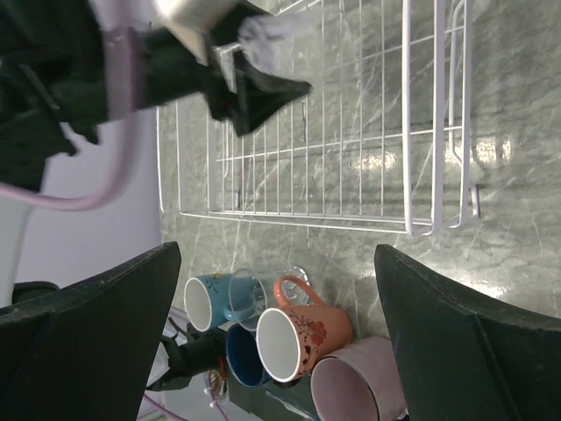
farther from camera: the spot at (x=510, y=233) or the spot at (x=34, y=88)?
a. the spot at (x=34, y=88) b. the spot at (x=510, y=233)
b. the spot at (x=510, y=233)
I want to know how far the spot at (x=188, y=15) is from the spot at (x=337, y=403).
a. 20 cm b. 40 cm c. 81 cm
b. 40 cm
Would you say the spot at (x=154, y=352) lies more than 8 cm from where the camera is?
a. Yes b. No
a. Yes
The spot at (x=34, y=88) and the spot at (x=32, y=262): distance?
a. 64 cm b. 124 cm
a. 64 cm
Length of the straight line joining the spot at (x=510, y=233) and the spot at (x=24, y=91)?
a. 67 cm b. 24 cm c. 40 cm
c. 40 cm
